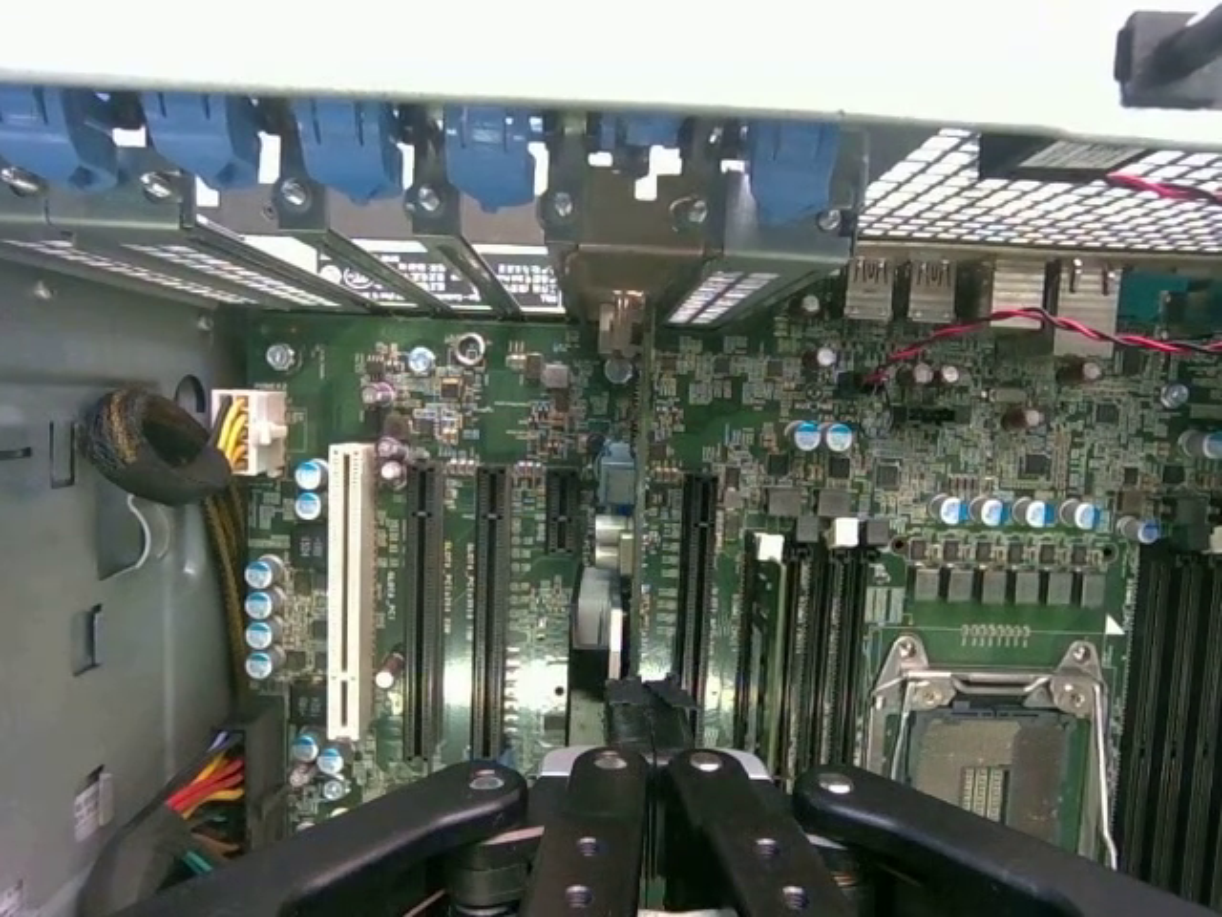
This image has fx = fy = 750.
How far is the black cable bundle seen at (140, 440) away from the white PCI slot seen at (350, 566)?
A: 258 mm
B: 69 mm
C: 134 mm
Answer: B: 69 mm
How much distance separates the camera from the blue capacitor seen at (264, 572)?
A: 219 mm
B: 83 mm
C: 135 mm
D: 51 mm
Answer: A: 219 mm
